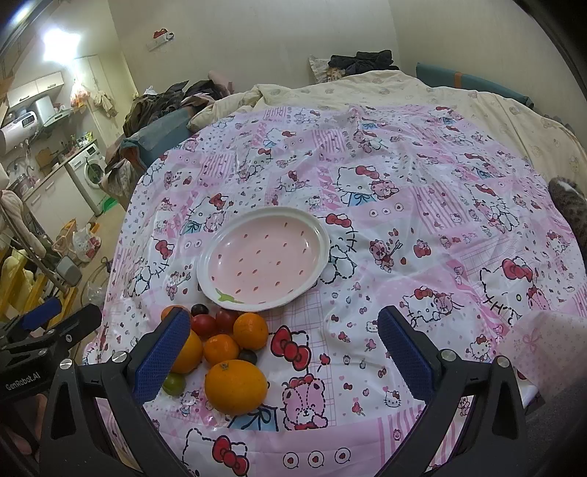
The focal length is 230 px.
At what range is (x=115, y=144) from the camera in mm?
856

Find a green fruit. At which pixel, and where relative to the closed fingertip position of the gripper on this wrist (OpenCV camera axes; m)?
(172, 384), offset (-0.130, 0.125, 0.073)

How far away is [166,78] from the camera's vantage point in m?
1.144

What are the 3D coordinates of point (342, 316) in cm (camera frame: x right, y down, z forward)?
(6.5, 8.0, 24.0)

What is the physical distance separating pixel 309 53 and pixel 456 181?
4.901 feet

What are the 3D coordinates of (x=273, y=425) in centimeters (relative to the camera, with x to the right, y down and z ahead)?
(-1.0, 17.1, 16.4)

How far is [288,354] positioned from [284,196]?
0.986ft

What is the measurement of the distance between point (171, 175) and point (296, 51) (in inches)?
53.79

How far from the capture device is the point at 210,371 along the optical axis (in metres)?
0.188

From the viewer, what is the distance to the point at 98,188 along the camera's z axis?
6.649ft

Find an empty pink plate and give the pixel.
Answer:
[316,227]

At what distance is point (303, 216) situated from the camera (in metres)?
0.365

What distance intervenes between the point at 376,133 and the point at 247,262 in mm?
489

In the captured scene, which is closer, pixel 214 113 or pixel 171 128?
pixel 171 128

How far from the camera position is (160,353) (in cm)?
7.5

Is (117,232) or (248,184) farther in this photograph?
(117,232)

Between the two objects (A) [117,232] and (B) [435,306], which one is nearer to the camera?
(B) [435,306]

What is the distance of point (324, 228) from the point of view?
1.128 feet

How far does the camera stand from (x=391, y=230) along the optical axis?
1.008ft

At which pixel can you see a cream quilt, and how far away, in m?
(403,87), 0.835 m
